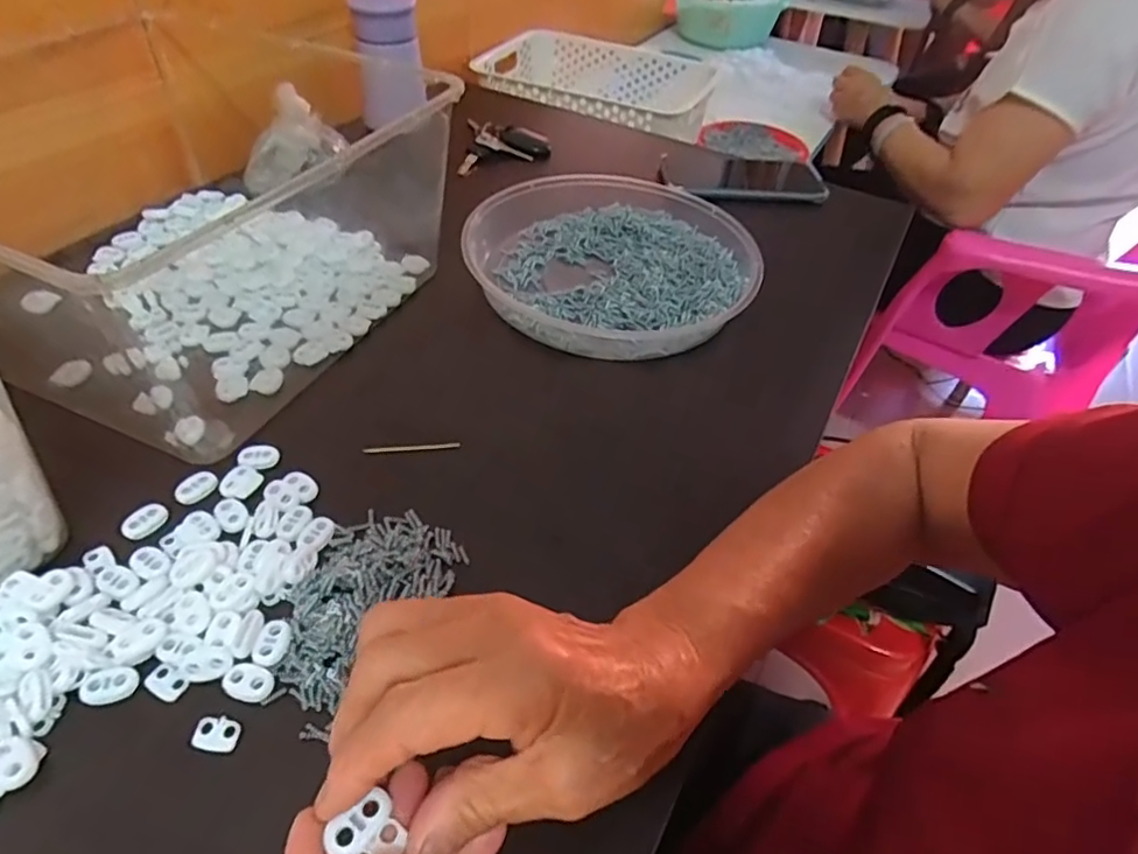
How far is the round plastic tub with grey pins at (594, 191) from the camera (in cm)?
53.5
